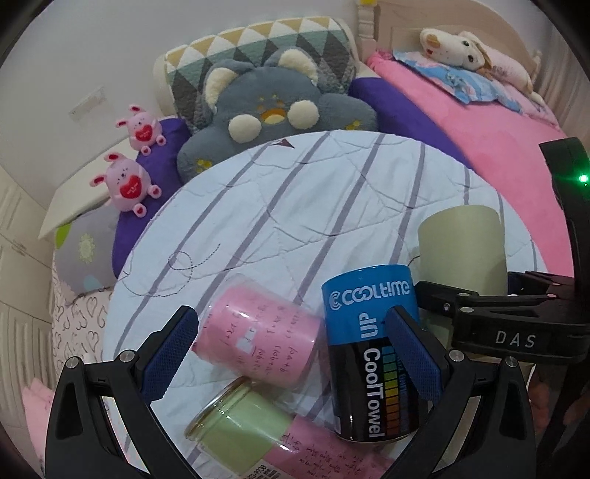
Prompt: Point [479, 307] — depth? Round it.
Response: Point [479, 307] sits about 8 cm away.

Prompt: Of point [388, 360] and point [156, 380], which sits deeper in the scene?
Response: The more distant is point [388, 360].

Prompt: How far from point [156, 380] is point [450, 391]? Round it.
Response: Estimated: 10 cm.

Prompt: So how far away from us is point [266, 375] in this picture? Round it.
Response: Maybe 12 cm.

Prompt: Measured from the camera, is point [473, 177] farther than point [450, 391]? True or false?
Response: true

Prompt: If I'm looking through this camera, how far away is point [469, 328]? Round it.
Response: Point [469, 328] sits about 7 cm away.

